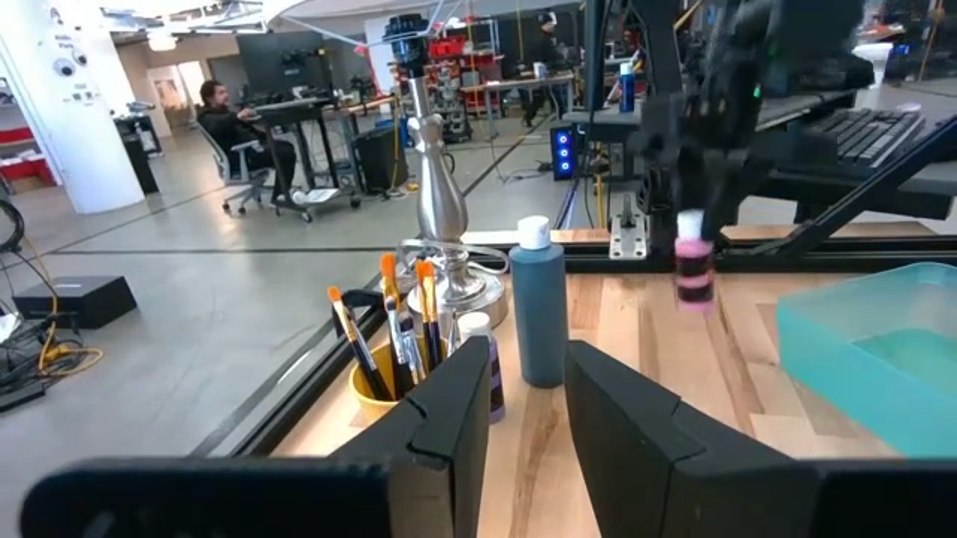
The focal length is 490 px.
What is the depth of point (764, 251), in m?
0.626
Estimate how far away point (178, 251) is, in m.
3.813
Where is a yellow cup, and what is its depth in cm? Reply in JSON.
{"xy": [383, 360], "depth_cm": 36.5}
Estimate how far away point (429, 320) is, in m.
0.368
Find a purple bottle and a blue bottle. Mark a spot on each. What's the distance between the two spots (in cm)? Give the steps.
Purple bottle: pixel (473, 322), depth ≈ 40.4 cm
Blue bottle: pixel (536, 256), depth ≈ 41.8 cm
Difference across the image ≈ 7.7 cm
Depth difference = 41.8 - 40.4 = 1.4 cm
Total distance = √(difference across the image² + depth difference²) = √(7.7² + 1.4²) = 7.8 cm
